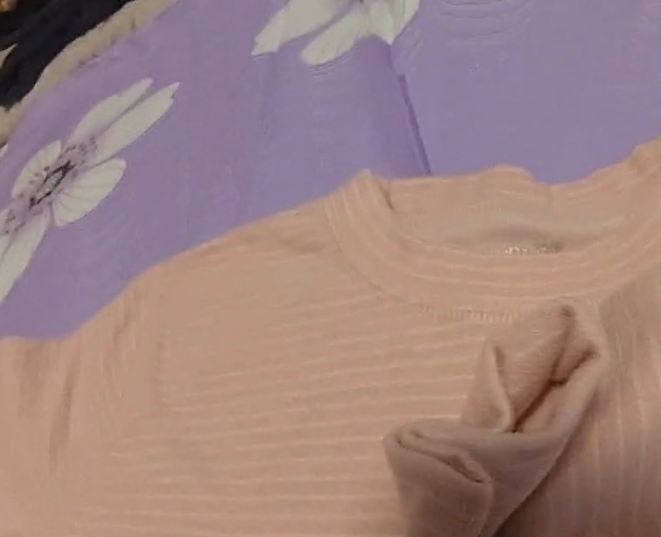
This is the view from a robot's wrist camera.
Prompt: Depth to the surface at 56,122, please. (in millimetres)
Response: approximately 544 millimetres

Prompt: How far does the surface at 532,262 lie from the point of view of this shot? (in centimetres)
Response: approximately 15.6 centimetres

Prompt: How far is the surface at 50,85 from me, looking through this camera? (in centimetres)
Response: approximately 59.4 centimetres

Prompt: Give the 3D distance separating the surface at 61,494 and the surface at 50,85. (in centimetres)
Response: approximately 58.3 centimetres

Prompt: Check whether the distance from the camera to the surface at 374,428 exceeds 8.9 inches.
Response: no

